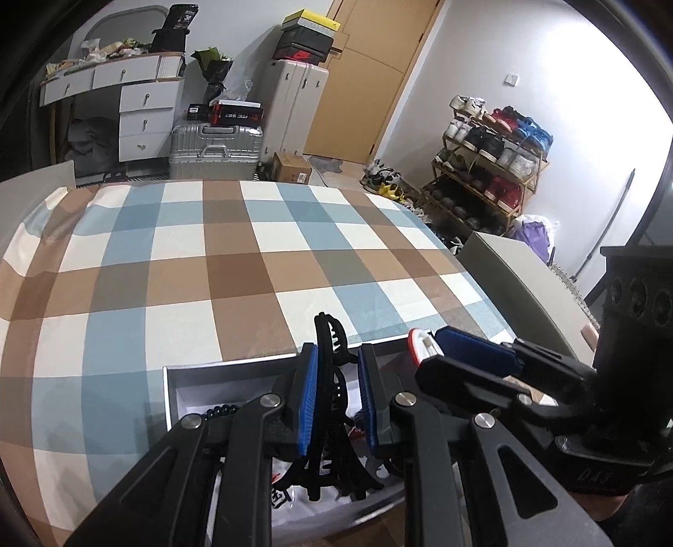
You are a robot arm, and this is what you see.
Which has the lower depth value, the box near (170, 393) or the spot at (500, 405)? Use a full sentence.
From the camera's viewpoint, the closer of the box near (170, 393) and the spot at (500, 405) is the spot at (500, 405).

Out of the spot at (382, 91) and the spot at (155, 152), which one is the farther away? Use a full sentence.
When the spot at (382, 91) and the spot at (155, 152) are compared by camera distance, the farther is the spot at (382, 91).

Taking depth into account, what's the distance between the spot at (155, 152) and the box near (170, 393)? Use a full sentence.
The direct distance between the spot at (155, 152) and the box near (170, 393) works out to 157 cm.

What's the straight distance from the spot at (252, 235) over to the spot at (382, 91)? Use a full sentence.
The estimated distance from the spot at (382, 91) to the spot at (252, 235) is 226 cm.

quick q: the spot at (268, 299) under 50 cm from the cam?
yes

